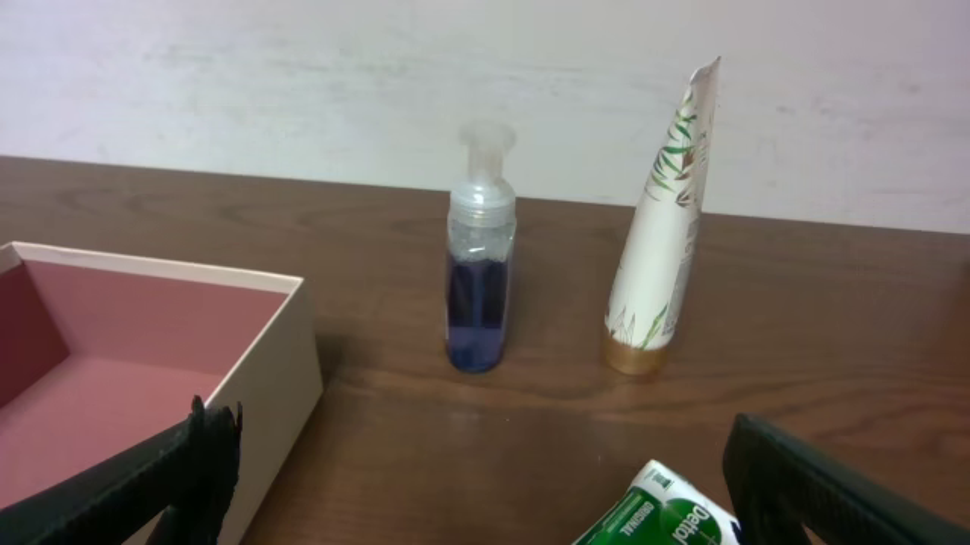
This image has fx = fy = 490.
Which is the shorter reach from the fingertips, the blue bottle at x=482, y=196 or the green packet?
the green packet

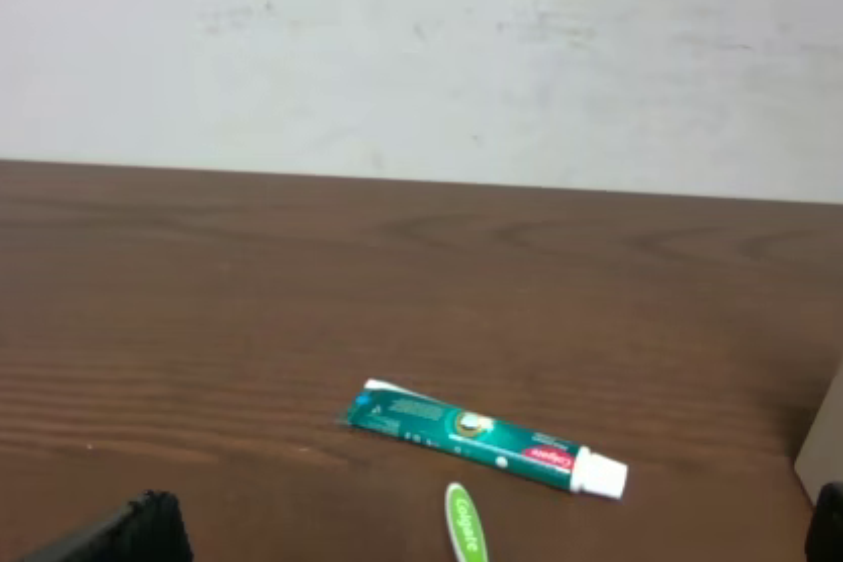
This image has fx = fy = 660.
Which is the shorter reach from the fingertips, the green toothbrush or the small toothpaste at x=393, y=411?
the green toothbrush

